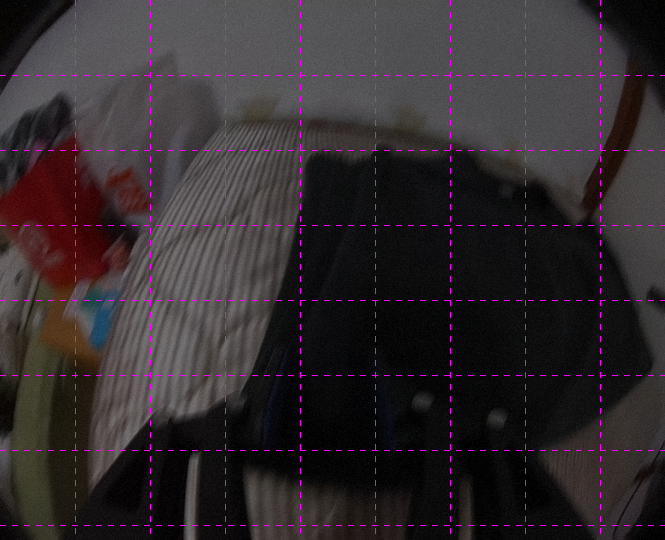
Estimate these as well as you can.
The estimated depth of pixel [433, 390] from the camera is 0.134 metres.
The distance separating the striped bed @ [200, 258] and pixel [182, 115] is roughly 0.305 metres.
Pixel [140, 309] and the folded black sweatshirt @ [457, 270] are 0.243 metres apart.
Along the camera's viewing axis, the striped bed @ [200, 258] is 0.188 metres out.
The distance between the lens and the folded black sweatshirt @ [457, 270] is 0.178 metres.
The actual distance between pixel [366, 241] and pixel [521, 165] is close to 0.480 metres.
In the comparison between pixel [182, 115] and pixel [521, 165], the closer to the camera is pixel [182, 115].
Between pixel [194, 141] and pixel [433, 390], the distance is 0.468 metres.
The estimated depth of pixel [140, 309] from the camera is 0.155 metres.
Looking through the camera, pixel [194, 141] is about 0.343 metres away.
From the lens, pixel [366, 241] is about 0.175 metres away.
